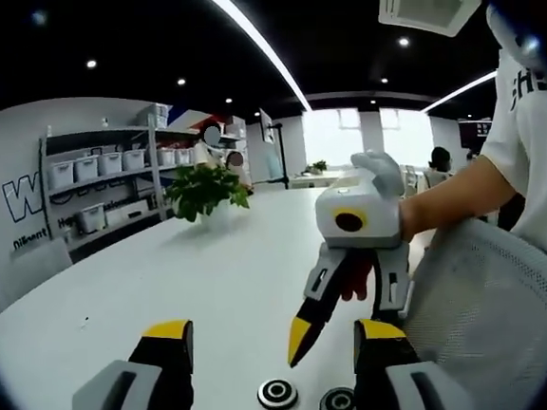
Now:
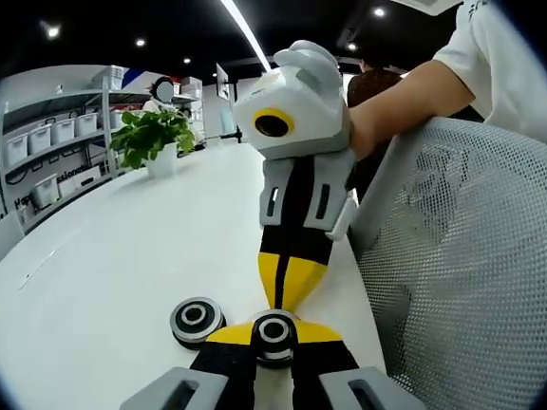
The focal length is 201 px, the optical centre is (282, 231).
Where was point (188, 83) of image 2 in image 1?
[232, 122]
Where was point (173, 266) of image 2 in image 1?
[249, 343]
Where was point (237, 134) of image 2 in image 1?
[284, 179]
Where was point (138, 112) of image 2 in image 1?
[184, 151]
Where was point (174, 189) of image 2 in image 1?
[233, 251]
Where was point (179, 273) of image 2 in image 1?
[256, 351]
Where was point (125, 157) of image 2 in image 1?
[180, 207]
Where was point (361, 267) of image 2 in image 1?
hidden
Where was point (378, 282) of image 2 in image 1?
hidden
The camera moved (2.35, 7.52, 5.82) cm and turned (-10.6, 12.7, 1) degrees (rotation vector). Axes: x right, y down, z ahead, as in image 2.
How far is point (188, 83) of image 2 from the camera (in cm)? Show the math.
Same point in image 1: (232, 122)
Lens distortion: too large to triangulate
Depth ≈ 317.3 cm
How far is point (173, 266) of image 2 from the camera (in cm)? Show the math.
Same point in image 1: (249, 343)
Lens distortion: too large to triangulate
Depth ≈ 20.9 cm
